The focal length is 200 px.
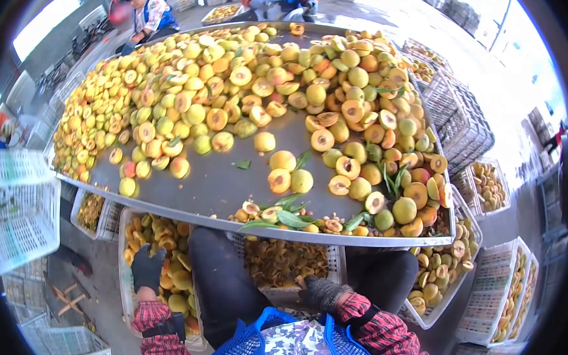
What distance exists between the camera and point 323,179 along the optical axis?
1.623 ft

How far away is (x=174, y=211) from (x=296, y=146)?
0.41 meters

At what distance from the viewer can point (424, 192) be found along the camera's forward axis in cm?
42.9

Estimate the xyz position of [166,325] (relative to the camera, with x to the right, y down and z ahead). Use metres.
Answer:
(-0.243, 0.309, 0.263)

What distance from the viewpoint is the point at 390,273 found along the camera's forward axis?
0.39 meters

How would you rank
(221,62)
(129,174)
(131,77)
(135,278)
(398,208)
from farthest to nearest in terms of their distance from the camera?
(131,77) > (221,62) > (129,174) > (398,208) > (135,278)

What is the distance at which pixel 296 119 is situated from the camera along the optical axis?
0.62m

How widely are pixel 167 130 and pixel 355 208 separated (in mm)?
590

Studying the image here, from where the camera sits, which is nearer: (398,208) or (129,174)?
(398,208)

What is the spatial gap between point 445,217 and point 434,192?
0.11m

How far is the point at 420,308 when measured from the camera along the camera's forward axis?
450 mm

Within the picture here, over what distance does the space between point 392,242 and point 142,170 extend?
2.360ft

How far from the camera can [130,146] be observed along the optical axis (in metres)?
0.58

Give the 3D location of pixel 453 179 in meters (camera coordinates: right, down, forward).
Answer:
(0.974, 0.005, 0.804)

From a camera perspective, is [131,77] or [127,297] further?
[131,77]

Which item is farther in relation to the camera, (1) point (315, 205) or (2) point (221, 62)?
(2) point (221, 62)

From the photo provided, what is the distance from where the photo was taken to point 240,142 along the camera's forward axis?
1.801ft

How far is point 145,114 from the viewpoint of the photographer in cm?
51.1

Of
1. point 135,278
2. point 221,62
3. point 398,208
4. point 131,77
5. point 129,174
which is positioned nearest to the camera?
point 135,278

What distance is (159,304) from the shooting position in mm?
283

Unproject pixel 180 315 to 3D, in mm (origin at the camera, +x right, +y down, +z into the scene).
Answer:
(-223, 302, 300)

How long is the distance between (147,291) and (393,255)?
56.3 centimetres

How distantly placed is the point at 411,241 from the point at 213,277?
461 mm
